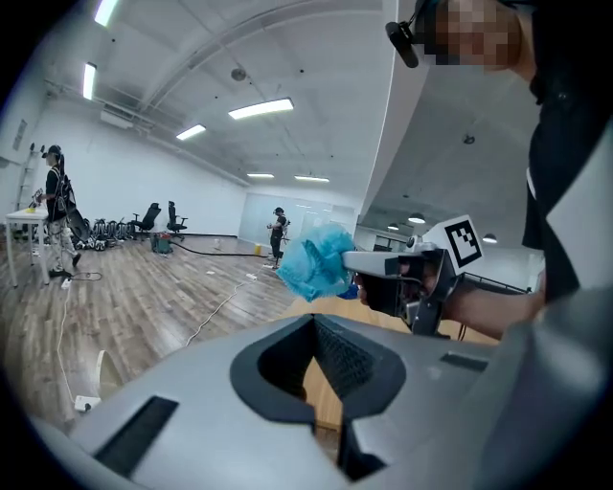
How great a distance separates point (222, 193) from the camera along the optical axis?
5.243 meters

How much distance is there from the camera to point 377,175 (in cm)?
194.2

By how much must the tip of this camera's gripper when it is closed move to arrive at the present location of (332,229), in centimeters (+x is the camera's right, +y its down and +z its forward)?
(2.7, -7.4, 9.4)

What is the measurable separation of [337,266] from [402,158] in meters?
4.015

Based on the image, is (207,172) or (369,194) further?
(207,172)

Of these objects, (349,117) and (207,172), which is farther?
(207,172)

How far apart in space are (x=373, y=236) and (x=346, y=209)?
2.046m

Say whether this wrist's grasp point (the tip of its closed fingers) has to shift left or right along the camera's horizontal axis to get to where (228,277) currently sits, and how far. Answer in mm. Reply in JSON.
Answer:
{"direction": "left", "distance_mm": 1404}

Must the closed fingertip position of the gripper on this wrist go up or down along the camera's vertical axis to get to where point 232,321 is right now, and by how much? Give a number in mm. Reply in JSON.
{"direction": "down", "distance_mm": 755}

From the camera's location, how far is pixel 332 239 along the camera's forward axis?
0.194 m

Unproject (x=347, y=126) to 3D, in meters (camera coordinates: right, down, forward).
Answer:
(0.894, -2.705, 2.747)

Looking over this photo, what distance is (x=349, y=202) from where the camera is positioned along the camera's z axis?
5.315 m

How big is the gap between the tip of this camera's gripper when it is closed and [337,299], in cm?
71.0

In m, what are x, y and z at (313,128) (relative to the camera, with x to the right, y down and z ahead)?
(0.130, -2.870, 3.047)

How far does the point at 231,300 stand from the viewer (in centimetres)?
167.8

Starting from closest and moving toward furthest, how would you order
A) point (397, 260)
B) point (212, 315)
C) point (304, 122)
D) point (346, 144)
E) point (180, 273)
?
1. point (397, 260)
2. point (212, 315)
3. point (180, 273)
4. point (304, 122)
5. point (346, 144)

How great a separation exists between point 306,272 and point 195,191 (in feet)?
19.550

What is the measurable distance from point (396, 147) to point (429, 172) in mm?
2930

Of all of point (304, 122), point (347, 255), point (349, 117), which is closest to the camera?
point (347, 255)

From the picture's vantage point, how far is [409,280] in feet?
0.524

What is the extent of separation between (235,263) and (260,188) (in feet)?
13.735

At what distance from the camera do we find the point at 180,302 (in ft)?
4.100

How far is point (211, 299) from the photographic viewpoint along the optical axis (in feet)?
5.082

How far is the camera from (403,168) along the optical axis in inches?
125.17

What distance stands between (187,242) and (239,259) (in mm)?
1993

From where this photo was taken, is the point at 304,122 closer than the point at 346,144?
Yes

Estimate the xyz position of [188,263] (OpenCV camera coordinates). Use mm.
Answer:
(-2303, 385, 2296)
